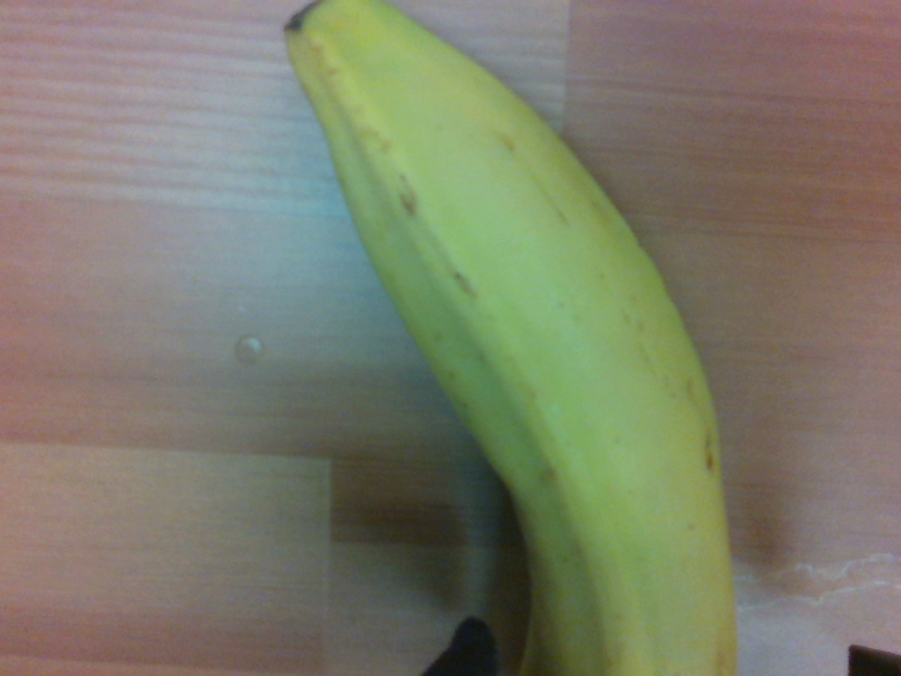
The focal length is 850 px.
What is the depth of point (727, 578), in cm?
12.1
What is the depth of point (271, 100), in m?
0.143
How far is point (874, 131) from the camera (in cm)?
14.2
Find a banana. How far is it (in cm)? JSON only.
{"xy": [549, 380], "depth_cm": 11.3}
